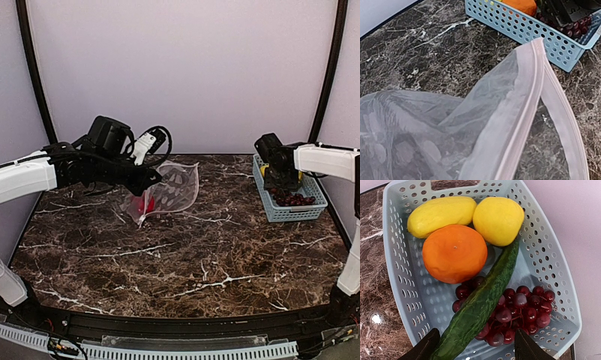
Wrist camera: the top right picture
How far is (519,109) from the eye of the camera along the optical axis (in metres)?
0.107

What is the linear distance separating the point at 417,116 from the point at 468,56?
0.159 meters

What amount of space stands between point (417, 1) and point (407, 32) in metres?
0.140

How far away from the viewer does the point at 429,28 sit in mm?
507

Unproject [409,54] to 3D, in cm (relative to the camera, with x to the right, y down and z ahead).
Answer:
(-14.0, -7.3, 45.9)

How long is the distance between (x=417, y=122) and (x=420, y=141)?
0.112 ft

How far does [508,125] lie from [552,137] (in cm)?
30.1

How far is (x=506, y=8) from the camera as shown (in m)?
0.434

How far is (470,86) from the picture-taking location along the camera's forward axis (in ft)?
1.378

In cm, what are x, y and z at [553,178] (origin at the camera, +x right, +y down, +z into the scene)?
(11.3, 13.4, 33.5)

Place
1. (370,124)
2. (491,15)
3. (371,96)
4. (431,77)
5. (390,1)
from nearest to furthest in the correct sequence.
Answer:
1. (370,124)
2. (371,96)
3. (431,77)
4. (491,15)
5. (390,1)

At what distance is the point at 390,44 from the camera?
47.4 centimetres

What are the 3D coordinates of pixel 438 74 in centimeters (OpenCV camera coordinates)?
(-7.6, -2.9, 43.2)

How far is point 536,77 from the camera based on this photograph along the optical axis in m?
0.117

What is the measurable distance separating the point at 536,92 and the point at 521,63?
0.022 metres

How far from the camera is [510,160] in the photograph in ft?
0.295

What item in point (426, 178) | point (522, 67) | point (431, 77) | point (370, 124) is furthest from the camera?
point (431, 77)

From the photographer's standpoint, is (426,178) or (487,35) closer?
(426,178)

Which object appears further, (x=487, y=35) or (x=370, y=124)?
(x=487, y=35)

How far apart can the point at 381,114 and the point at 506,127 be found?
0.330 meters

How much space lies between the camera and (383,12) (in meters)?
0.527

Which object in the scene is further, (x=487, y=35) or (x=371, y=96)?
(x=487, y=35)

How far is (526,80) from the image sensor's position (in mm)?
118
